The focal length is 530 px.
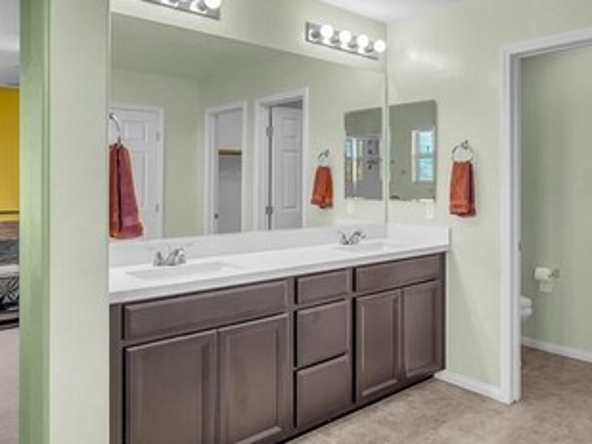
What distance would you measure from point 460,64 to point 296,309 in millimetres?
1824

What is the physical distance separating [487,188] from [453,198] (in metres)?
0.22

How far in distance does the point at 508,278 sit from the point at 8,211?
600cm

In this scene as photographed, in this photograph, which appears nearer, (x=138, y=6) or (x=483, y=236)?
(x=138, y=6)

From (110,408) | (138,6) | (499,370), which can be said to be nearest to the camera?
(110,408)

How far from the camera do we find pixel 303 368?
2.72 meters

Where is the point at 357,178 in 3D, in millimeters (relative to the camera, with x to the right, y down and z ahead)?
(445, -303, 3626)

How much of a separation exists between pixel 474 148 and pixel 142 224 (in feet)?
6.30

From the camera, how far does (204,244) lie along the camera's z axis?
9.65 feet

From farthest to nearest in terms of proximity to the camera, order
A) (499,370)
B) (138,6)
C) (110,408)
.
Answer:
(499,370)
(138,6)
(110,408)

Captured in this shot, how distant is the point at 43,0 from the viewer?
5.90ft

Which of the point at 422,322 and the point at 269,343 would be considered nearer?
the point at 269,343

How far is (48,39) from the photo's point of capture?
178cm

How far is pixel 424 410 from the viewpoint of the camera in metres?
2.97

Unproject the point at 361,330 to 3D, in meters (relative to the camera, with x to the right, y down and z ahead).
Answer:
(0.38, 0.59, 2.95)

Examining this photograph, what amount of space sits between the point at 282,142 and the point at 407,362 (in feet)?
5.07

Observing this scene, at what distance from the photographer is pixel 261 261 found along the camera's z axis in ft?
9.30

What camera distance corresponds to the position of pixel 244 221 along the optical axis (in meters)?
3.13

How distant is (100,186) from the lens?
1913 mm

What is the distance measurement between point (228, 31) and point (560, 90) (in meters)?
2.46

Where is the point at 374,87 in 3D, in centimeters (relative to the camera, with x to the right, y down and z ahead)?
(57, -96, 364)

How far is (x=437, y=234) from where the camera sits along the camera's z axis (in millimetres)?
3353
